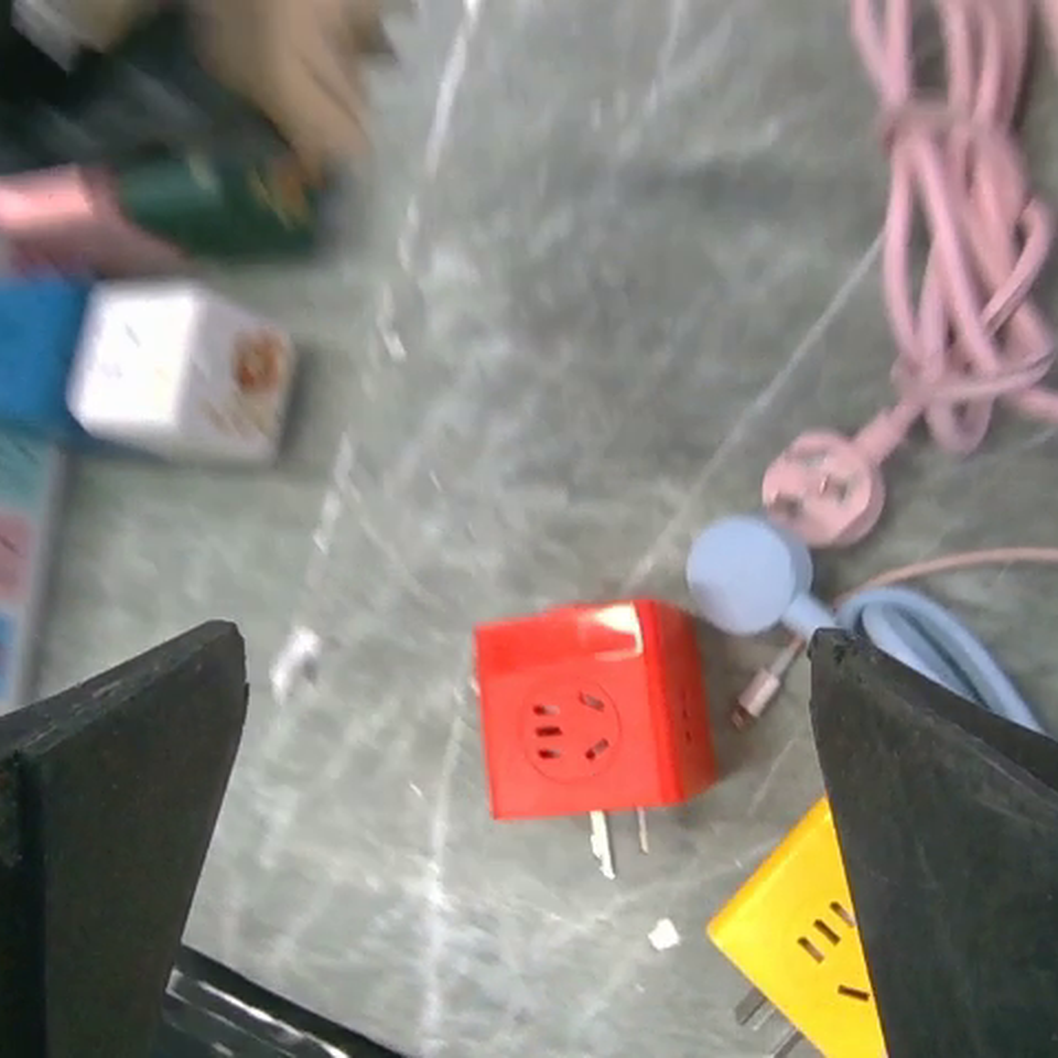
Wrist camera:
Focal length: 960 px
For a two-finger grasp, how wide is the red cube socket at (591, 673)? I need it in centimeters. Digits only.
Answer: 7.0
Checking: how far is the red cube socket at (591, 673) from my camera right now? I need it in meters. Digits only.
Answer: 0.280
